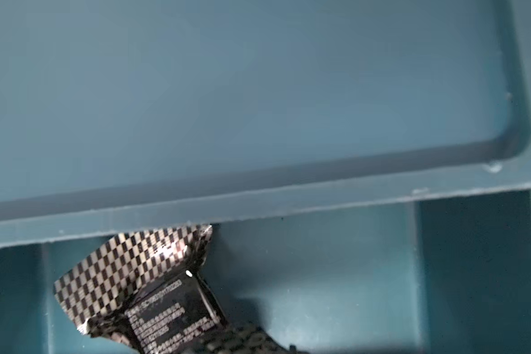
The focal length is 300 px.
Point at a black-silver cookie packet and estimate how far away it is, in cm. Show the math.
Position in the image: (134, 295)
Endpoints: (81, 332), (203, 261)
Apparent span = sqrt((203 - 81)^2 + (332 - 261)^2) = 141 px
Physical span ≈ 5.8 cm
Distance from the camera = focal length * physical span / apparent span = 300 * 5.8 / 141 = 12.3 cm
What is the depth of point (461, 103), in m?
0.071
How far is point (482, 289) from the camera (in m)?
0.100
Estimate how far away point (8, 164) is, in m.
0.083
